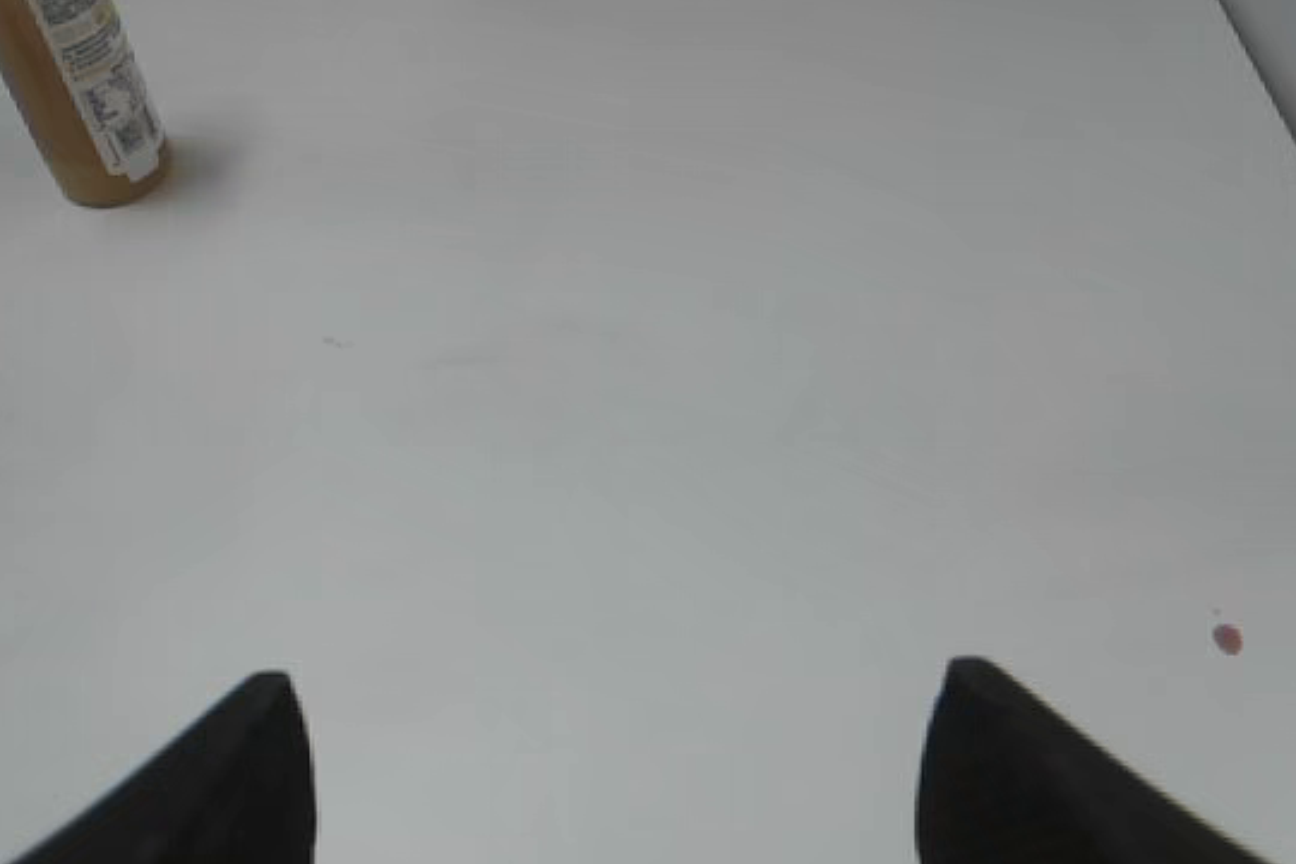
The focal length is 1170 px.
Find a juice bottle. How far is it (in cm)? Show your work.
Position in the image: (70, 94)
Edges: (18, 107), (130, 51)
Size in pixels = √((130 − 18)² + (107 − 51)²) = 125 px
Physical size ≈ 5.0 cm
Depth = focal length × physical size ÷ size in pixels = 1170 × 5.0 ÷ 125 = 46.8 cm
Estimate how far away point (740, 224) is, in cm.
49.1
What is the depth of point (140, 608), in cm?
38.7
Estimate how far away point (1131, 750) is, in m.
0.347
